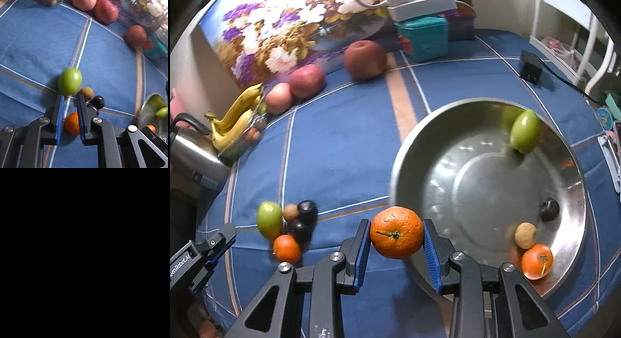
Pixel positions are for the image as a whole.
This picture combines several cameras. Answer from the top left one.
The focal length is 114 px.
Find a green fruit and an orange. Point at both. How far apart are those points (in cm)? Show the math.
Green fruit: at (70, 83), depth ≈ 17.1 cm
Orange: at (72, 123), depth ≈ 15.8 cm
Gap across the image ≈ 6.0 cm
Depth gap = 17.1 - 15.8 = 1.3 cm
Distance = sqrt(gap across the image^2 + depth gap^2) = sqrt(6.0^2 + 1.3^2) = 6.1 cm
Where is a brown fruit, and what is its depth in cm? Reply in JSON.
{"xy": [86, 93], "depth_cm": 19.4}
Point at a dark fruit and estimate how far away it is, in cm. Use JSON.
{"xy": [97, 102], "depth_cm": 19.8}
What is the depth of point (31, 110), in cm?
16.5
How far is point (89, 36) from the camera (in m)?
0.274
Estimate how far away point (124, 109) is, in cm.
23.7
